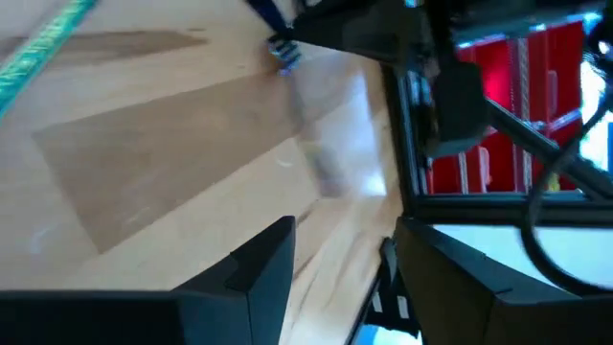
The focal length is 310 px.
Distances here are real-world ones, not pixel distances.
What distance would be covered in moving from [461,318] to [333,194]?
7.92 inches

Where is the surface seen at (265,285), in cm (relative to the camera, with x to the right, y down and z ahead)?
(-0.9, 2.3, 6.6)

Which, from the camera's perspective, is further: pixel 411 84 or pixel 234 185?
pixel 411 84

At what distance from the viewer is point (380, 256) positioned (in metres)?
0.35

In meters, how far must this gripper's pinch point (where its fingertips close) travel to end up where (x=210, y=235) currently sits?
0.07

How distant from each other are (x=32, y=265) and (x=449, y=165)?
2216 mm

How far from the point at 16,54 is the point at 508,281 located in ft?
0.45

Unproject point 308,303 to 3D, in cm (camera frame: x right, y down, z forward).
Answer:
(0.0, 9.2, 22.2)

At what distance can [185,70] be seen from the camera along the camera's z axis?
0.14 meters

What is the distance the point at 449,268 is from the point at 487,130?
0.375 feet

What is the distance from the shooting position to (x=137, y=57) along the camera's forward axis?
0.12 metres

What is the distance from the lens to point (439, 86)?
6.11 inches

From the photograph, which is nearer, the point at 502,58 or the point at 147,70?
the point at 147,70

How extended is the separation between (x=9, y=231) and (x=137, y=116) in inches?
2.10

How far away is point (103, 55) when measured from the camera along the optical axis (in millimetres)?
108

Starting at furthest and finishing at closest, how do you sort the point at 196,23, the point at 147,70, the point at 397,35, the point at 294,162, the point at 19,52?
the point at 294,162 > the point at 397,35 > the point at 196,23 > the point at 147,70 > the point at 19,52

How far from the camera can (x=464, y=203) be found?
1.356 ft

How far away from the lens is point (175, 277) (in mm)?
131

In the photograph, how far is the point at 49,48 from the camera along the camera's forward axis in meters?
0.09

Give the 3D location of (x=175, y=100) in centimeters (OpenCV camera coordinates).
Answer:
(-5.8, -3.3, 13.3)

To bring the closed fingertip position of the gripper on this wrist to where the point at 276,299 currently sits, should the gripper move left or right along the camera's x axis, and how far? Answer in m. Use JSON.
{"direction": "left", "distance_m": 0.018}

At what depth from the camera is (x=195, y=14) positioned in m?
0.14

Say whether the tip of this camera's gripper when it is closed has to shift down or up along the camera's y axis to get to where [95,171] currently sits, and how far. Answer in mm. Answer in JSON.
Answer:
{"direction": "up", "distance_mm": 21}

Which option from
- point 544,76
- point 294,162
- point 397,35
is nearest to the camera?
point 397,35

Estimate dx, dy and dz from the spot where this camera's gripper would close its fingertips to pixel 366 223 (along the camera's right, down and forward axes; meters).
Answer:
(0.049, 0.031, 0.213)

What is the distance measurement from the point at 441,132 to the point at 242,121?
10.4 centimetres

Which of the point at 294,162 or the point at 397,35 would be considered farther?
the point at 294,162
